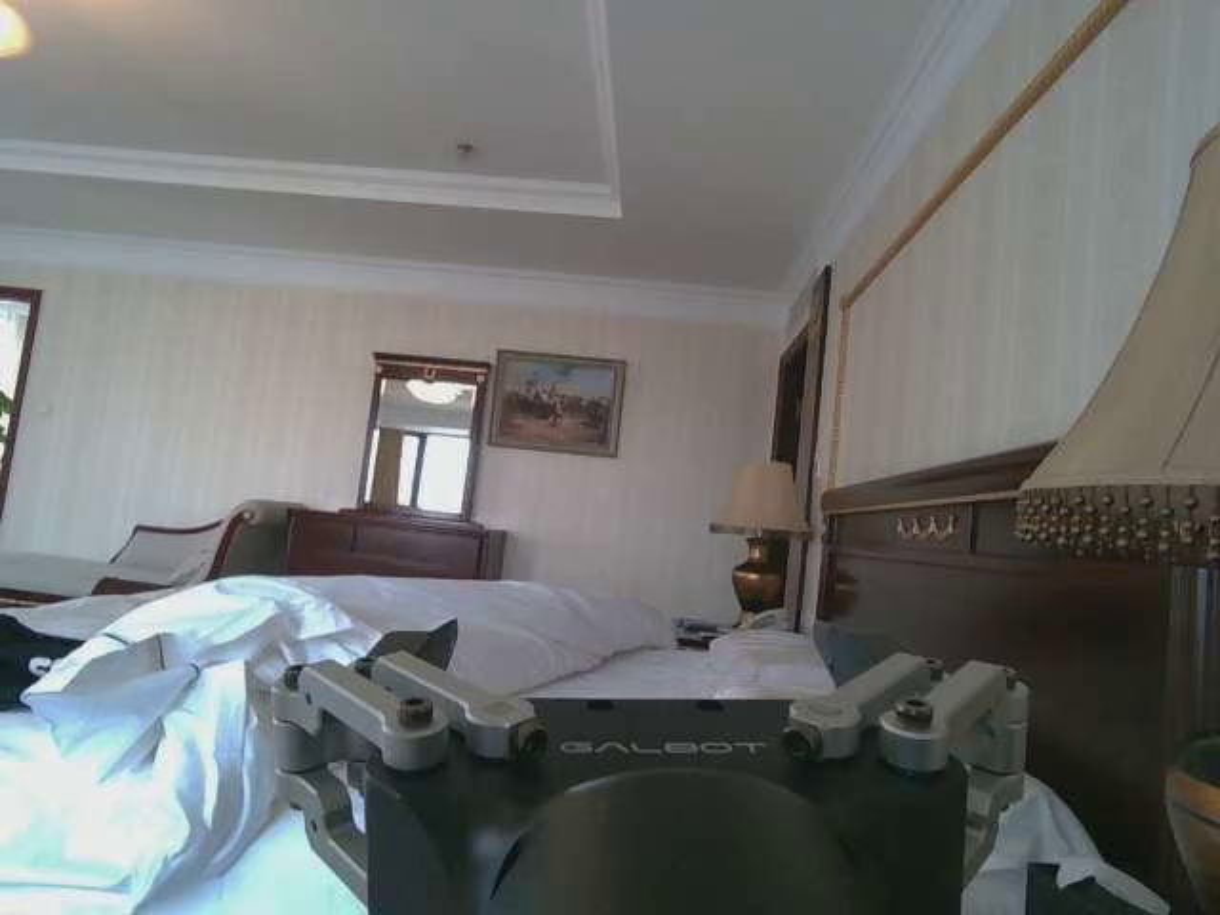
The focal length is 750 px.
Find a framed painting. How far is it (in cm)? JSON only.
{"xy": [553, 401], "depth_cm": 448.7}
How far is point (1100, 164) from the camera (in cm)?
124.7
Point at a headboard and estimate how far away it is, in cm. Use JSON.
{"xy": [925, 567], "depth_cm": 172.2}
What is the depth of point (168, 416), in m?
4.61
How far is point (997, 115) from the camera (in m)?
1.69
